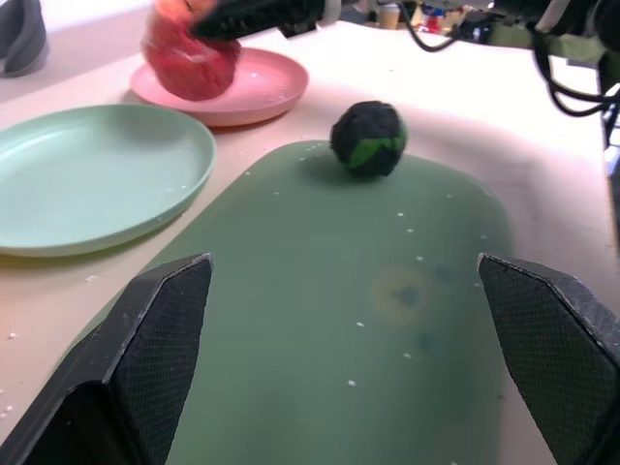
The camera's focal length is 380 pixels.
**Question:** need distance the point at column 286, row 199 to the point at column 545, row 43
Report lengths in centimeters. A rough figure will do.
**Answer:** The distance is about 24 centimeters.

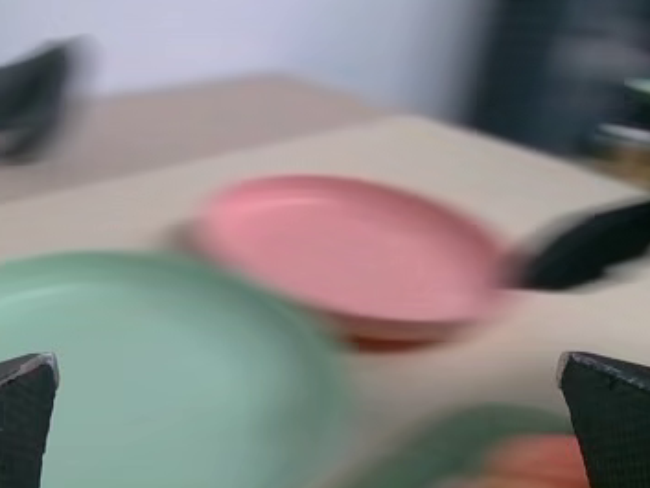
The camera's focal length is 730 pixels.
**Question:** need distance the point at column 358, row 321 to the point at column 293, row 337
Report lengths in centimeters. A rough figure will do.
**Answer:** The distance is about 4 centimeters.

